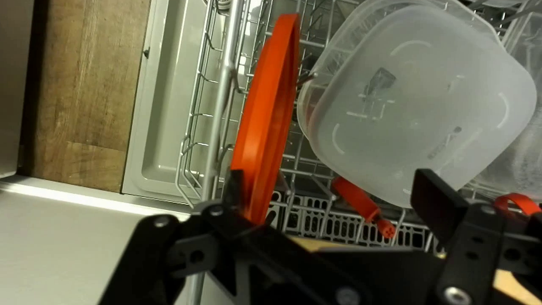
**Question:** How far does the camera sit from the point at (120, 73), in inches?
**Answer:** ~31.0 inches

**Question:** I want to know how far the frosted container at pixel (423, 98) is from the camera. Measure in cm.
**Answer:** ~22.8 centimeters

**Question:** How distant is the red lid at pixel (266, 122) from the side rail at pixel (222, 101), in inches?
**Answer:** ~1.2 inches

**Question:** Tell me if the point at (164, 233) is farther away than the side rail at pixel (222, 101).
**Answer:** no

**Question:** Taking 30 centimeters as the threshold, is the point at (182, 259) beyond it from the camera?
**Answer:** no

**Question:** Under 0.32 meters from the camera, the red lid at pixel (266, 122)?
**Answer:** yes

